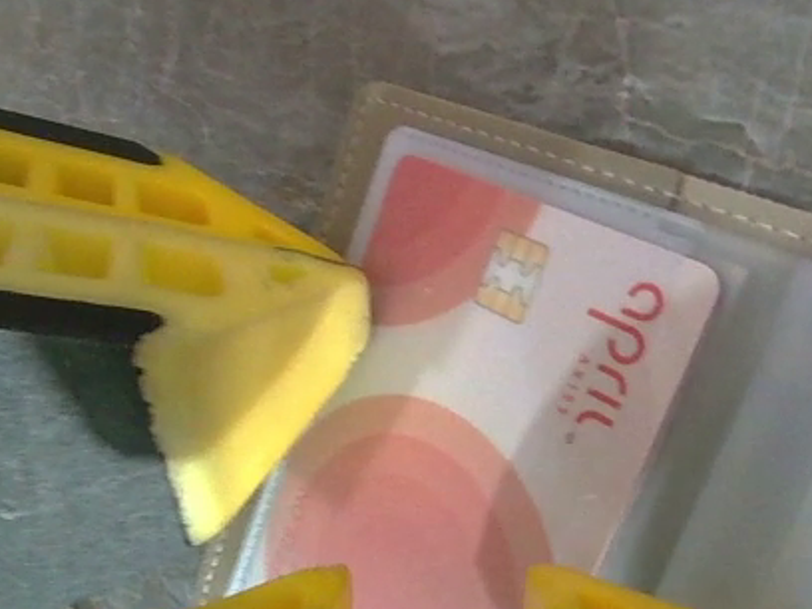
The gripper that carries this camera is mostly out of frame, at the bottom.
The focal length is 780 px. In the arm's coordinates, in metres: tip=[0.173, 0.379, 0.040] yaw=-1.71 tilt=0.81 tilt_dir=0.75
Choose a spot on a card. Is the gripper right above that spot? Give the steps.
Card: at (480, 450)
Spot straight below the gripper: (519, 568)
Error right in the picture ≈ -0.007 m
Error up in the picture ≈ 0.015 m
Picture right, in the arm's axes = (cos(yaw), sin(yaw)) = (cos(-1.71), sin(-1.71)) = (-0.139, -0.990)
Picture up, in the arm's axes = (-sin(yaw), cos(yaw)) = (0.990, -0.139)
Move = error right · picture right + error up · picture up = -0.007 · (-0.139, -0.990) + 0.015 · (0.990, -0.139) = (0.016, 0.005) m
Goal = tip + move = (0.173, 0.379) + (0.016, 0.005) = (0.189, 0.384) m
Length of the move = √(0.016² + 0.005²) = 0.017 m
Lined up (within 0.02 m)? 0.017 < 0.02, so yes
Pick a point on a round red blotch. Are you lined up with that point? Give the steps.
Round red blotch: at (401, 494)
Spot straight below the gripper: (519, 568)
Error right in the picture ≈ -0.021 m
Error up in the picture ≈ 0.007 m
Picture right, in the arm's axes = (cos(yaw), sin(yaw)) = (cos(-1.71), sin(-1.71)) = (-0.139, -0.990)
Picture up, in the arm's axes = (-sin(yaw), cos(yaw)) = (0.990, -0.139)
Move = error right · picture right + error up · picture up = -0.021 · (-0.139, -0.990) + 0.007 · (0.990, -0.139) = (0.010, 0.020) m
Goal = tip + move = (0.173, 0.379) + (0.010, 0.020) = (0.183, 0.399) m
Length of the move = √(0.010² + 0.020²) = 0.022 m
Lined up (within 0.02 m)? 0.022 ≥ 0.02, so no
